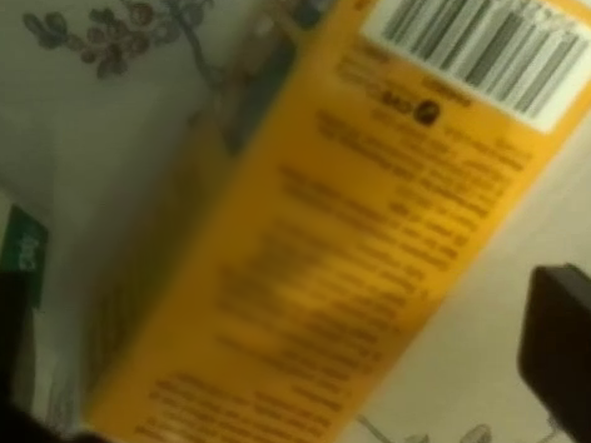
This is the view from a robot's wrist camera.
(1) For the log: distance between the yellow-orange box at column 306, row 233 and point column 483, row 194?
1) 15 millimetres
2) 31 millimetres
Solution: 2)
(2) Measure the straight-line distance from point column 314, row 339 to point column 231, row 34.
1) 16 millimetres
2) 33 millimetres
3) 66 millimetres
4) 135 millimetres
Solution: 3)
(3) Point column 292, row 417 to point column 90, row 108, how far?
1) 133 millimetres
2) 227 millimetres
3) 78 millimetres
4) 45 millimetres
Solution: 3)
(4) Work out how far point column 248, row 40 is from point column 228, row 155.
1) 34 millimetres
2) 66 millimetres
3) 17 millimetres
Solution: 1)
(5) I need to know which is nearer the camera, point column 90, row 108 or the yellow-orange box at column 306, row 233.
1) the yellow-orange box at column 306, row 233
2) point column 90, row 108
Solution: 1)
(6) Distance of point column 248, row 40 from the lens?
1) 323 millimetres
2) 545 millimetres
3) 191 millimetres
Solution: 3)
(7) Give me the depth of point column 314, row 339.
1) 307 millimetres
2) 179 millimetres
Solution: 2)
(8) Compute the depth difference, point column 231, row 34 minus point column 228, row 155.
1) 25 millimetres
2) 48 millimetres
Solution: 1)
